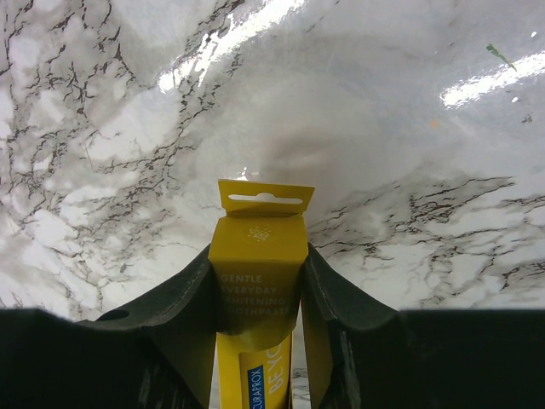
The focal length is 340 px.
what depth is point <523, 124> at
Approx. 12.0 cm

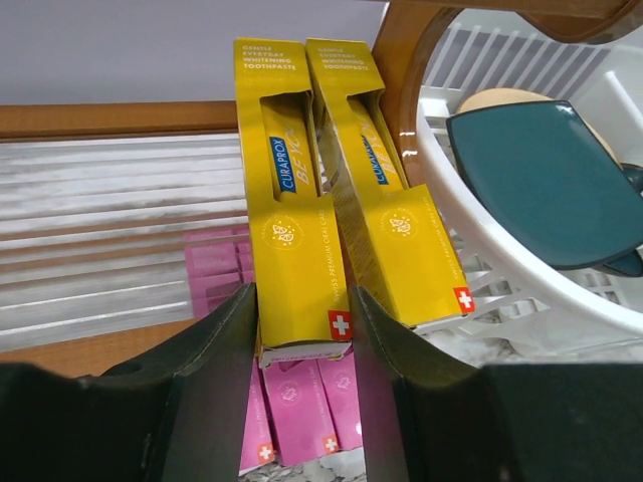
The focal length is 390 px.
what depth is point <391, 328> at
Approx. 9.8 cm

